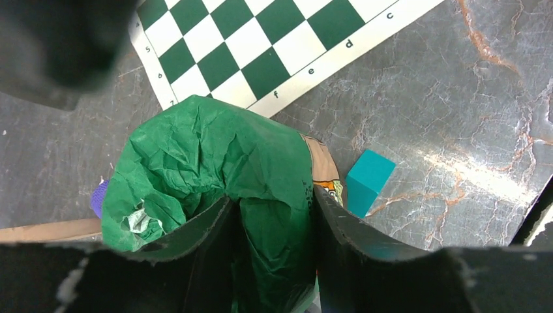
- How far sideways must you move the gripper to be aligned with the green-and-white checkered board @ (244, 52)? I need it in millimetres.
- Maybe 31 mm to the left.
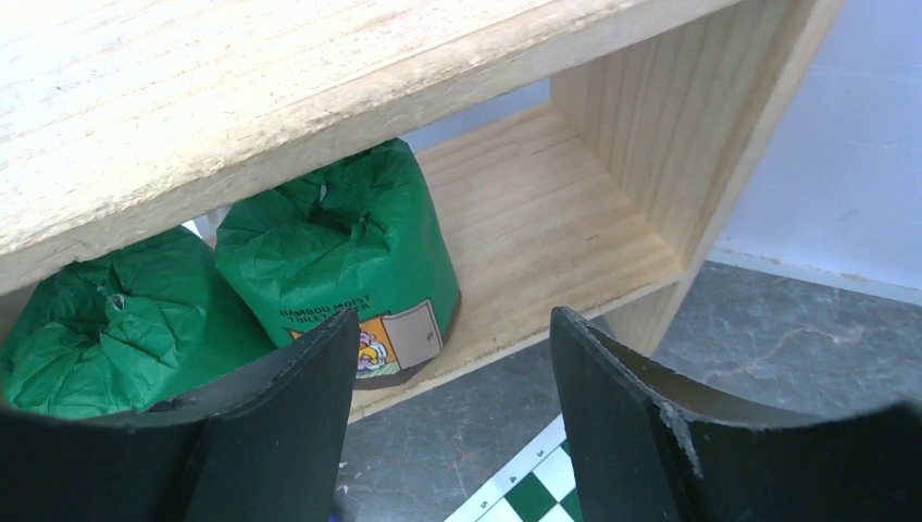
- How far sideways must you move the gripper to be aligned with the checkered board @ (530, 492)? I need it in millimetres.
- Maybe 70 mm to the right.
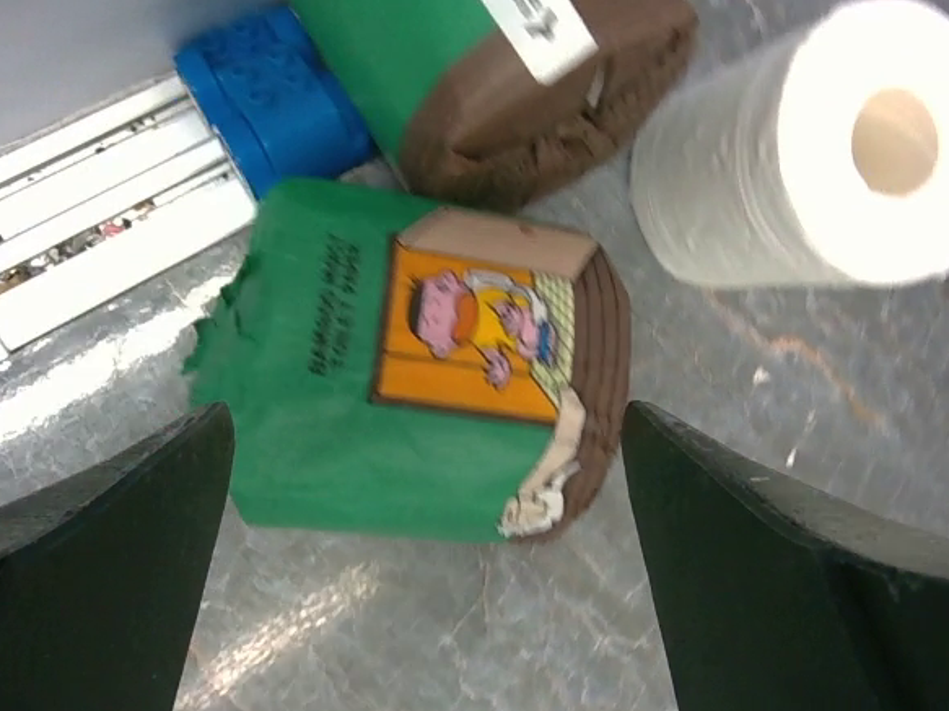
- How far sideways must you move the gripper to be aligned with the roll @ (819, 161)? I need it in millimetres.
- Maybe 134 mm to the right.
